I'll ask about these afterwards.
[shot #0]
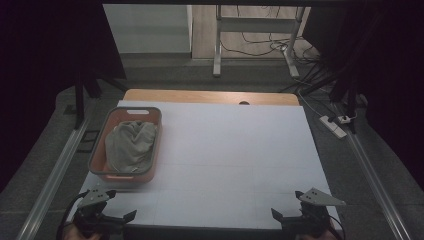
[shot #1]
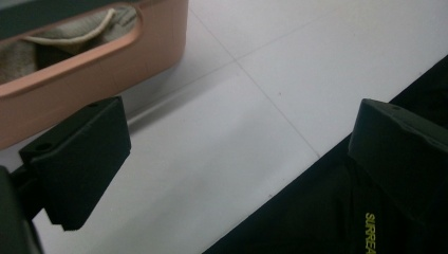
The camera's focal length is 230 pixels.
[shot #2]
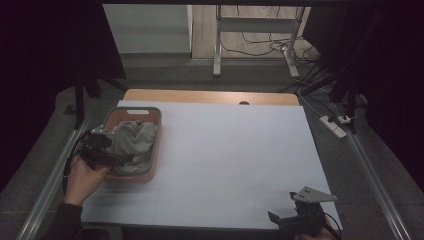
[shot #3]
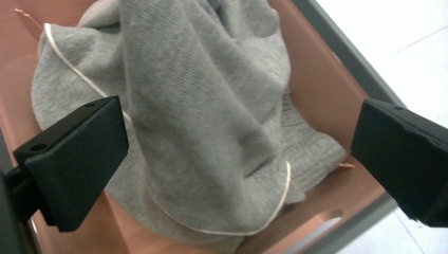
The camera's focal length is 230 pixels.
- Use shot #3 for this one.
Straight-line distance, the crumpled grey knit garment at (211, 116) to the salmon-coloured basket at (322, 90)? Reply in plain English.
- The distance from the crumpled grey knit garment at (211, 116) to the salmon-coloured basket at (322, 90) is 0.107 m.
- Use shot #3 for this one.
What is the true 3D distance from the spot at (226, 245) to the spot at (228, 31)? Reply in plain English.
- The distance of the spot at (226, 245) from the spot at (228, 31) is about 0.117 m.
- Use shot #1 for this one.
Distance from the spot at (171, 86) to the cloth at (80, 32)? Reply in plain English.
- Straight-line distance, the cloth at (80, 32) to the spot at (171, 86): 0.070 m.
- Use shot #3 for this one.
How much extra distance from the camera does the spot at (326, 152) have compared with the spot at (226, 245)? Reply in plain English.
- Relative to the spot at (226, 245), the spot at (326, 152) is further back by 0.024 m.
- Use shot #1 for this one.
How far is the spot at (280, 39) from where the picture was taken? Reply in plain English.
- The spot at (280, 39) has a depth from the camera of 0.220 m.
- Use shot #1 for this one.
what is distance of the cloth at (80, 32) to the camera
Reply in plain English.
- The camera is separated from the cloth at (80, 32) by 0.131 m.
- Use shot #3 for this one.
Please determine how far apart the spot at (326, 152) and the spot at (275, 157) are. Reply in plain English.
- The spot at (326, 152) and the spot at (275, 157) sit about 0.036 m from each other.
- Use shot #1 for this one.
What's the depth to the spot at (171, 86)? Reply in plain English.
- The range from the camera to the spot at (171, 86) is 0.183 m.
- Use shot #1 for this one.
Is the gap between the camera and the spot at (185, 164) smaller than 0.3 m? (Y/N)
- Y
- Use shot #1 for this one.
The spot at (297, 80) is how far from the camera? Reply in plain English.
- The range from the camera to the spot at (297, 80) is 0.201 m.
